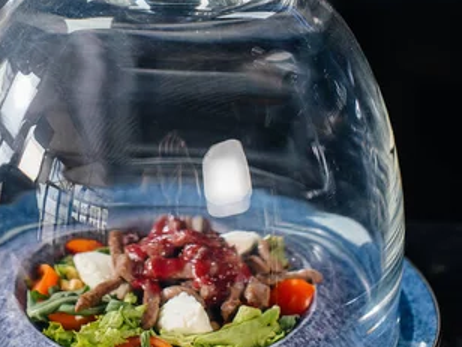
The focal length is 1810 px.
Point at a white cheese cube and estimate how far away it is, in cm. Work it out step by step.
Location: (183, 316)
Opposite edges: (161, 313), (209, 319)
Apparent size = sqrt((209 - 161)^2 + (319 - 313)^2) = 48 px
Real size: about 2.3 cm
Distance from the camera = focal length * real size / apparent size = 1810 * 2.3 / 48 = 86.7 cm
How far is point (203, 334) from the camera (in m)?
0.852
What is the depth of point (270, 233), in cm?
89.8
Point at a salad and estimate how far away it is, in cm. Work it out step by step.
Location: (168, 293)
Opposite edges: (27, 296), (315, 290)
Apparent size = sqrt((315 - 27)^2 + (296 - 290)^2) = 288 px
Real size: about 13.9 cm
Distance from the camera = focal length * real size / apparent size = 1810 * 13.9 / 288 = 87.4 cm
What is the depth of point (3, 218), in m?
0.904
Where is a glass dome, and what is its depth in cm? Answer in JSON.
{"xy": [170, 182], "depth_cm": 89.1}
